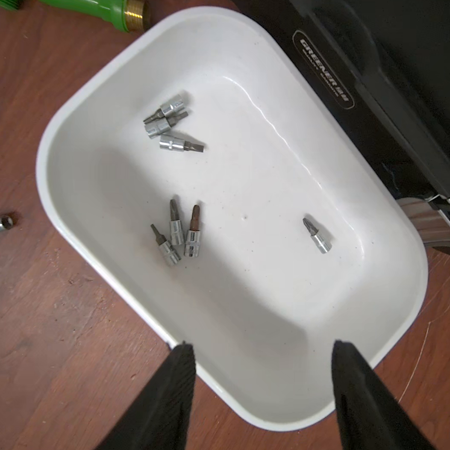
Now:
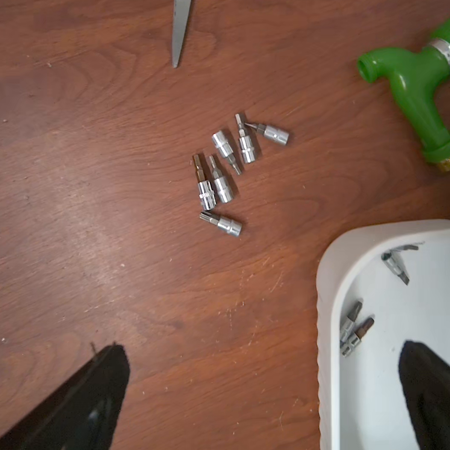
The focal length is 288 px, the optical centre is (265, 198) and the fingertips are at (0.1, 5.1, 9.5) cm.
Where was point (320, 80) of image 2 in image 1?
out of view
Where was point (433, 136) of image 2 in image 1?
[102, 5]
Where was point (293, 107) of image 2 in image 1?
out of view
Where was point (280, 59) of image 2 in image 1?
out of view
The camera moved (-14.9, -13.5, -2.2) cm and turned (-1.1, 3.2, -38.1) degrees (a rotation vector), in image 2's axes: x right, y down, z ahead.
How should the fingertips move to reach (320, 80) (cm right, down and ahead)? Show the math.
In image 1: out of view, so can't triangulate
Depth ≈ 21.8 cm
Right of the camera ≈ 4.2 cm
Down from the camera ≈ -8.3 cm
Offset = (right, down, depth) - fingertips = (4.2, -8.3, 21.8) - (0.1, 5.1, 9.5) = (4.1, -13.4, 12.3) cm
Between the fingers? no
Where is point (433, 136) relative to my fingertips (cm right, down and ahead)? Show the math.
In image 1: (102, 5)
Lens distortion: small
Without the rotation = (102, 5) rotated by (1.1, -3.2, 38.1) degrees = (242, -74)
Parallax in y = -74 - 136 = -210 px
Pixels from centre = -74 - 198 = -272 px
Depth = (focal length · move down - pixels from centre · move ahead) / parallax = (288 · (-13.5) - (-272) · (-2.2)) / (-210) = (-3888 - 598.4) / (-210) = -4486.4 / (-210) = 21.4 cm
Right of the camera ≈ 12.5 cm
Down from the camera ≈ -4.3 cm
Offset = (right, down, depth) - fingertips = (12.5, -4.3, 21.4) - (0.1, 5.1, 9.5) = (12.4, -9.4, 11.9) cm
Between the fingers? no
